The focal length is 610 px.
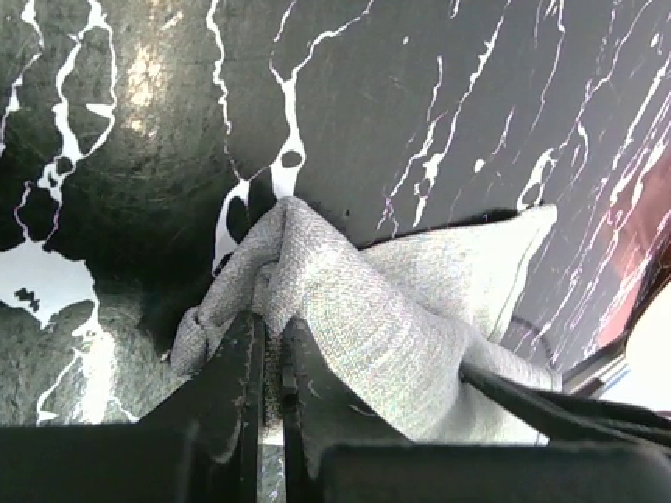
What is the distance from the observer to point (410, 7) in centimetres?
15.1

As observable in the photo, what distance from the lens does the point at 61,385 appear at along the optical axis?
12.7cm

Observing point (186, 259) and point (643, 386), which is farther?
point (643, 386)

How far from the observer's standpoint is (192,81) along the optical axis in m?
0.115

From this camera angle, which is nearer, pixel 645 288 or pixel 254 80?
pixel 254 80

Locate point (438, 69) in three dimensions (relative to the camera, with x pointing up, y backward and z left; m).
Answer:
(0.051, -0.173, -0.029)

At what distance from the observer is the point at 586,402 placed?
0.239 m

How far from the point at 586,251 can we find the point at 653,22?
5.89 inches

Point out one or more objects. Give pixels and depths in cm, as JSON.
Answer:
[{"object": "napkin", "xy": [400, 321], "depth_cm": 18.0}]

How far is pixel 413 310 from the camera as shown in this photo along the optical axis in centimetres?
18.8

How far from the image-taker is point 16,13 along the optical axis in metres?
0.086

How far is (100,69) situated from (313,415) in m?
0.067

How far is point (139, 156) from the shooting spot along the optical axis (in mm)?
114

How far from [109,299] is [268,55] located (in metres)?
0.061

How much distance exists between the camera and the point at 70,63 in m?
0.095

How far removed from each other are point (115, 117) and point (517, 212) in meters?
0.202

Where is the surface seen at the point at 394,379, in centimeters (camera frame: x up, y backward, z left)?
(-3.8, -18.1, -1.7)

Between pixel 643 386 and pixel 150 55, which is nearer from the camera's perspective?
pixel 150 55
